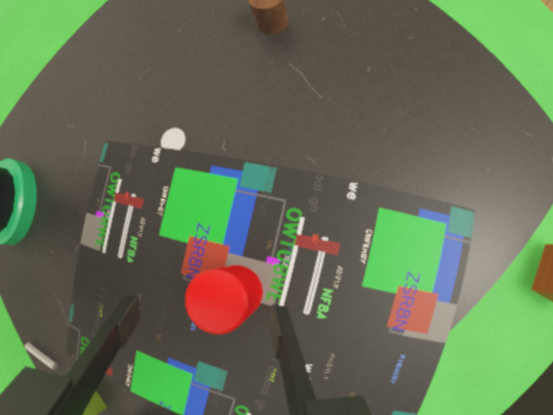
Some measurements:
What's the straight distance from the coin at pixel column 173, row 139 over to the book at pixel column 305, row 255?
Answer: around 0.129 meters
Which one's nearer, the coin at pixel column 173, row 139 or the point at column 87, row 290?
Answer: the point at column 87, row 290
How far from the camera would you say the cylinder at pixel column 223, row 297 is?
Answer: around 0.129 meters
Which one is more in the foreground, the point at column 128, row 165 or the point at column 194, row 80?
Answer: the point at column 128, row 165
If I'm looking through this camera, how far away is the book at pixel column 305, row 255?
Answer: around 0.166 meters
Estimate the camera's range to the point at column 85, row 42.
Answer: around 0.249 meters
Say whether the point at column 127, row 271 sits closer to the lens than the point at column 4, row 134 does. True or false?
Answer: true
